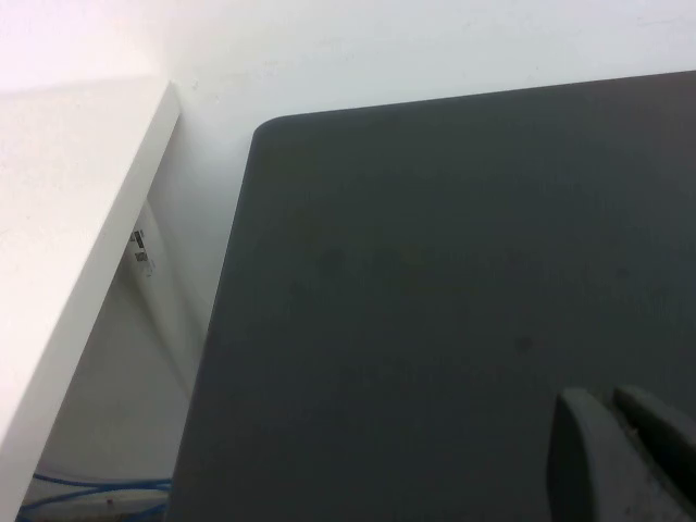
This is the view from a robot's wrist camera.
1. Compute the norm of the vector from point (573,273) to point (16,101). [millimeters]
Around 590 millimeters, point to point.
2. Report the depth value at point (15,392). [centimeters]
38.7 centimeters, roughly.
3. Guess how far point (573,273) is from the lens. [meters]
Estimated at 0.441 meters.
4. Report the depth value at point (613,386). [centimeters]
36.5 centimeters.
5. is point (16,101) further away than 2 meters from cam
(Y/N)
N
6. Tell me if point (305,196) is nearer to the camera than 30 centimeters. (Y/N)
N
